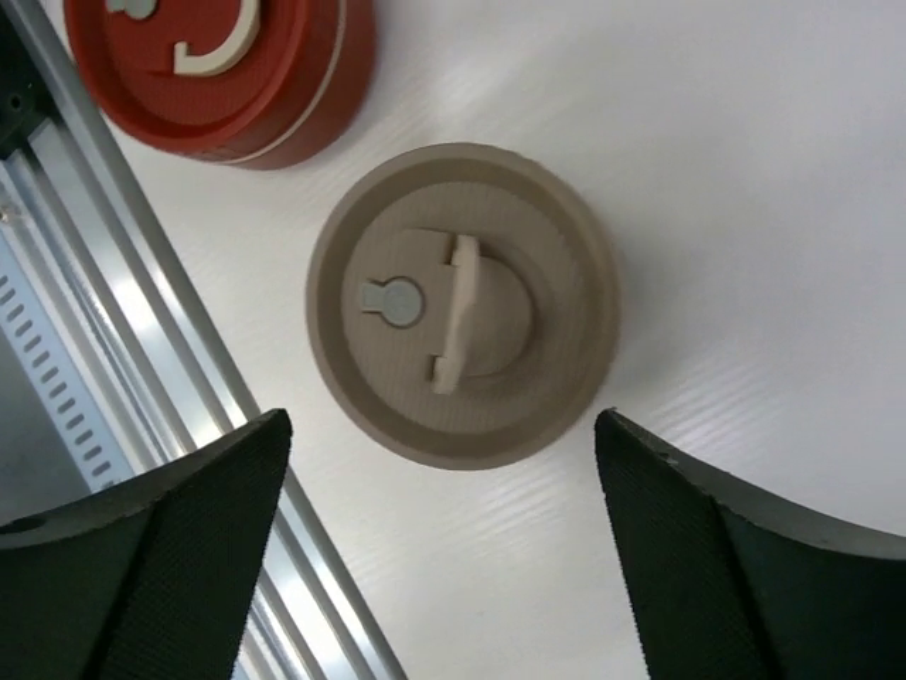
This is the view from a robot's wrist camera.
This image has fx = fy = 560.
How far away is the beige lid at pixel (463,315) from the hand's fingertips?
Approx. 4.6 centimetres.

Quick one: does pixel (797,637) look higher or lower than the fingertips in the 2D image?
Lower.

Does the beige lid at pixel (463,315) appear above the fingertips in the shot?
Yes.

